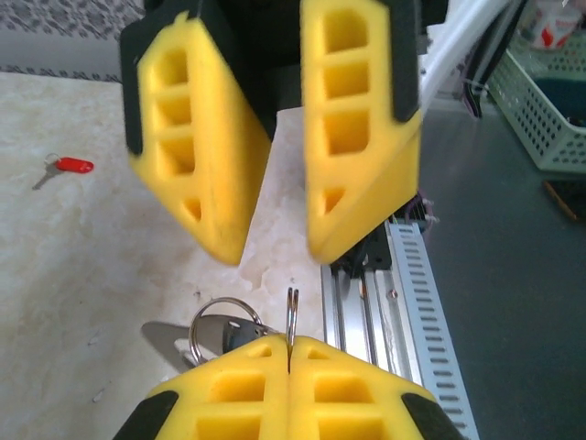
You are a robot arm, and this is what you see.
Which is nearer in depth, point (537, 131) or point (105, 213)? Reply in plain English.
I'd say point (105, 213).
Where in the image do you see the red-headed key, and how far from the camera (in centimetres)?
(62, 165), 46.2 centimetres
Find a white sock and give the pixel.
I can't find the white sock in this picture.
